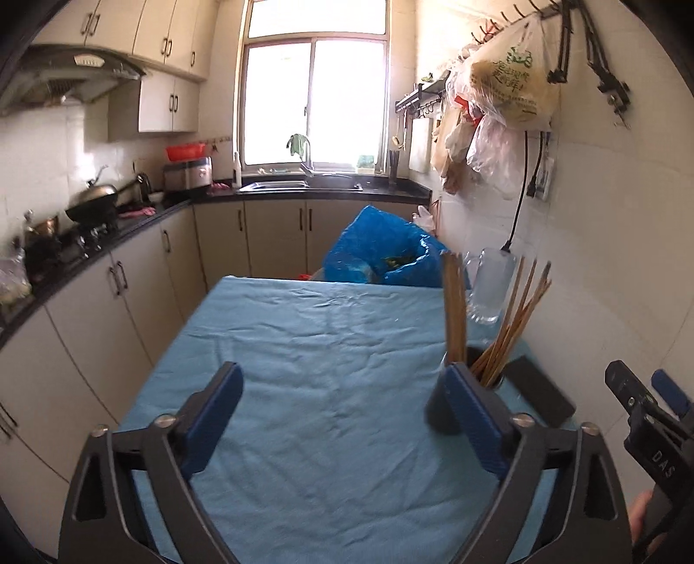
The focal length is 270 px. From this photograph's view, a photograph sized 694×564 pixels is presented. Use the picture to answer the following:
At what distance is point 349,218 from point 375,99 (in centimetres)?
107.1

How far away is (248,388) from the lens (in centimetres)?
35.4

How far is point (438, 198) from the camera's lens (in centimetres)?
129.2

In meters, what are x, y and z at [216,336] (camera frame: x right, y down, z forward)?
(-0.235, 0.084, 0.443)

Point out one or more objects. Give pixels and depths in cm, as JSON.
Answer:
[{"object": "blue plastic bag", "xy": [382, 250], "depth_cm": 89.3}, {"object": "holder", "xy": [440, 408], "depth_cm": 29.5}]

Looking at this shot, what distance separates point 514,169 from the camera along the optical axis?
0.583 meters

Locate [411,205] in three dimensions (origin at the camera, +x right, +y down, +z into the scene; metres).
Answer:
(0.385, -0.489, 1.451)

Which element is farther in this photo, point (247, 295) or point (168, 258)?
point (168, 258)

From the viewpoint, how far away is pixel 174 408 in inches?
11.62

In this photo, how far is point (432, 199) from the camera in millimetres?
1384

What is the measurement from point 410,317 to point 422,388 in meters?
0.188

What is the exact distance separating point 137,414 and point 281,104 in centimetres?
214.5

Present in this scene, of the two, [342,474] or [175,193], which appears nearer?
[342,474]

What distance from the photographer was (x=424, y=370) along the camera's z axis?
0.406 meters

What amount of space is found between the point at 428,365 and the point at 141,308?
4.035 feet

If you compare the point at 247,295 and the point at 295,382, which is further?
the point at 247,295

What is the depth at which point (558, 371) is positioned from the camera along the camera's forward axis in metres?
0.455

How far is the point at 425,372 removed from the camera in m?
0.402
